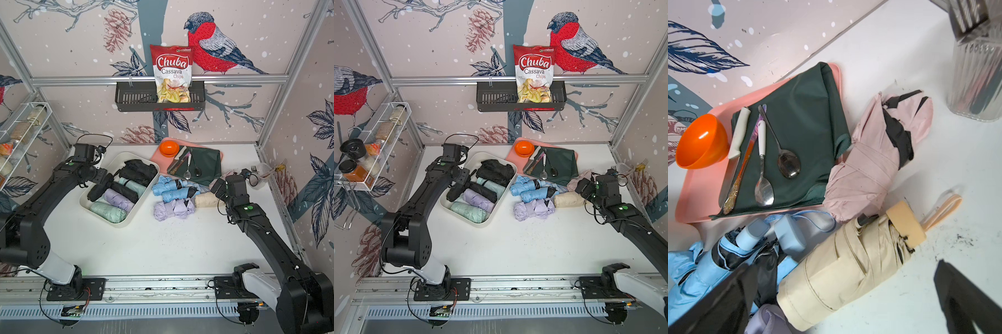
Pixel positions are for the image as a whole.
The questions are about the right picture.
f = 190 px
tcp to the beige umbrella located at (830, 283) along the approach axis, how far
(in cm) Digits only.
5.8

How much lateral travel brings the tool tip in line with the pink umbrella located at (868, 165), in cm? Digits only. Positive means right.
+2.7

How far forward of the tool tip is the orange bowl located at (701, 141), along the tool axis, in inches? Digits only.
12.4

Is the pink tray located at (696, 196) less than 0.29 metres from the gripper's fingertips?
nope

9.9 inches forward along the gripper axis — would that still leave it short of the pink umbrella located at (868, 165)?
nope

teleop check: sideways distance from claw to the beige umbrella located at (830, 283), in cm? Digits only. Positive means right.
-1.4

